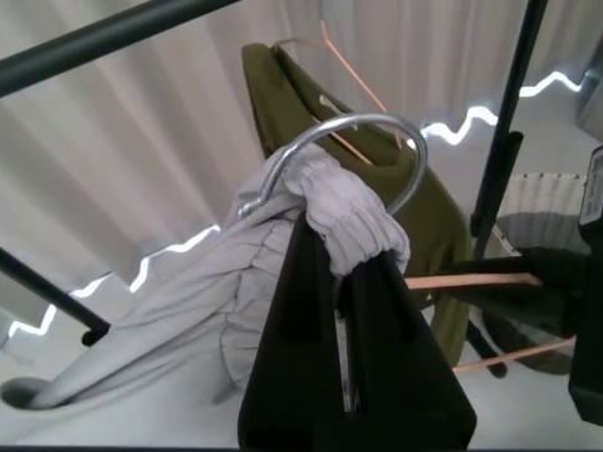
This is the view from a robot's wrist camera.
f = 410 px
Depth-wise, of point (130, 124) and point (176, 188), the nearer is point (130, 124).
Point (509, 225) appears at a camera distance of 1.137 metres.
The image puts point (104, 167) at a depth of 1.197 metres.
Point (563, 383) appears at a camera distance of 1.133 metres.
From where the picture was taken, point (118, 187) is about 1.273 metres away.
